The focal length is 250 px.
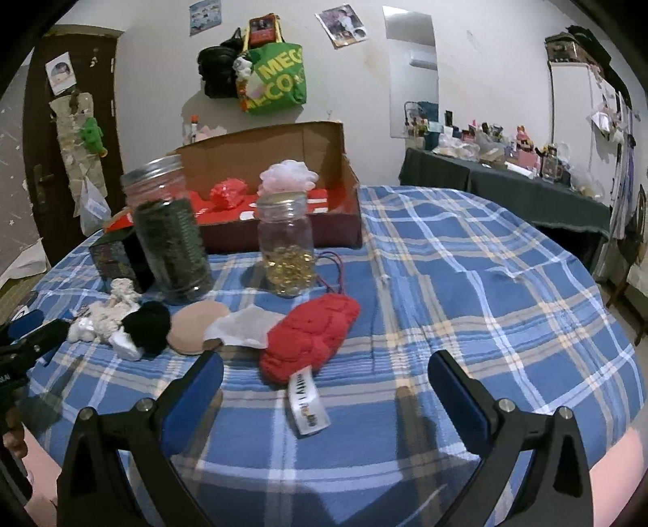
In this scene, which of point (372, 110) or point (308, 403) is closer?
point (308, 403)

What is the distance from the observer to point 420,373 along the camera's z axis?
133 mm

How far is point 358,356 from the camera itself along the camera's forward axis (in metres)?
0.150

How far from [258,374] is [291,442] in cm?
4.9

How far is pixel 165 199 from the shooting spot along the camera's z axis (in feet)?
0.510

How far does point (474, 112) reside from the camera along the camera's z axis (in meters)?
1.034

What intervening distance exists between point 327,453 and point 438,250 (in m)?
0.234

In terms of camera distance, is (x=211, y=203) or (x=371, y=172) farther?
(x=371, y=172)

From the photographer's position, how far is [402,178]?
4.286 feet

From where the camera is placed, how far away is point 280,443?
104 millimetres

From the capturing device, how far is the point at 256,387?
0.133 metres

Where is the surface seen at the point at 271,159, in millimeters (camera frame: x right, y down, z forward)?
(-105, -240, 442)

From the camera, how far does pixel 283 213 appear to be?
0.558ft

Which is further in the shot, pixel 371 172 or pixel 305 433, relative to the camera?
pixel 371 172

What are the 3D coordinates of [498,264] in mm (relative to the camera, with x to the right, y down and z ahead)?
(194, -20, 229)

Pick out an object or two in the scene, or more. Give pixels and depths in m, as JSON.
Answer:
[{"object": "black pompom", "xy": [148, 326], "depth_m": 0.139}, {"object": "red pouf", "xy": [228, 193], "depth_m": 0.383}, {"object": "open cardboard box", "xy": [312, 146], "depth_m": 0.426}, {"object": "table", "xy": [466, 260], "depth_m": 0.237}]

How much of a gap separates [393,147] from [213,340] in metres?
1.398

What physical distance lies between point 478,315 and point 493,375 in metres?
0.054
